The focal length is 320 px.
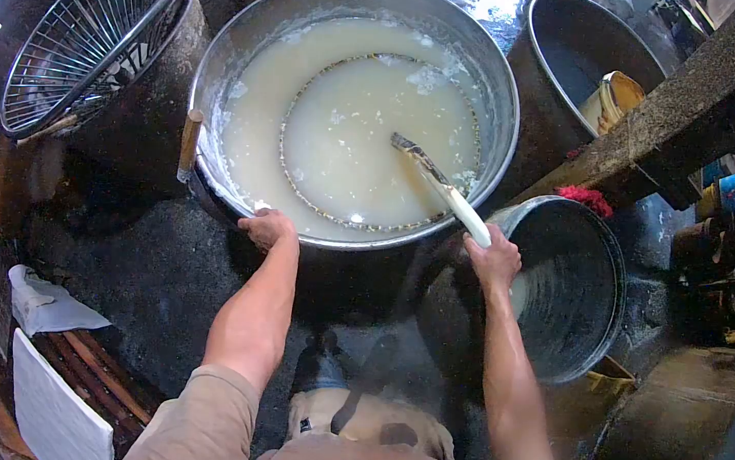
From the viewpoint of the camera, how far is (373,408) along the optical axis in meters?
0.535

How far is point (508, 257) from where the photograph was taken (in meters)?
0.493

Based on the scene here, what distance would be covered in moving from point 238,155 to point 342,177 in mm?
290

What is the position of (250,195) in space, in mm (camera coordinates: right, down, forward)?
(-294, -84, 756)

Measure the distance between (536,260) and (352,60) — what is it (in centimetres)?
99.3

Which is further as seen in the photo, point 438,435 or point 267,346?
point 438,435

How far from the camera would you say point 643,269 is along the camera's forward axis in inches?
52.45

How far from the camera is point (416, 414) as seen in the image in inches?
21.72

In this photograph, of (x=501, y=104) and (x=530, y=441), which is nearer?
(x=530, y=441)

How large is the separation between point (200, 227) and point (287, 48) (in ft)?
2.967

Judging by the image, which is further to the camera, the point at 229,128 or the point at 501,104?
the point at 229,128

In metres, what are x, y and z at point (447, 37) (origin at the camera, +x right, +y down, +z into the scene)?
(0.248, -0.570, 0.800)

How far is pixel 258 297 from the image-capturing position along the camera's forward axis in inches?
14.23

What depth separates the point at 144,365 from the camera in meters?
0.935

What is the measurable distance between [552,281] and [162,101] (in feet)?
4.803

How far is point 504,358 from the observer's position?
1.290 feet

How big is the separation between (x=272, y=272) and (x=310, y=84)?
61.2 cm

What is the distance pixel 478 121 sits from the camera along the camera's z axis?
2.620 ft

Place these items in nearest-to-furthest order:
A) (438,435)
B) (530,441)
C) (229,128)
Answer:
1. (530,441)
2. (438,435)
3. (229,128)

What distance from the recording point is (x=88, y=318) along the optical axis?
873 mm

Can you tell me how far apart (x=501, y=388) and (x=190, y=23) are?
1.165 m

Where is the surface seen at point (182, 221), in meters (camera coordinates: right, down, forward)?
(-0.850, -0.028, 1.282)

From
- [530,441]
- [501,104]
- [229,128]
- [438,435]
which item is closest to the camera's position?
[530,441]
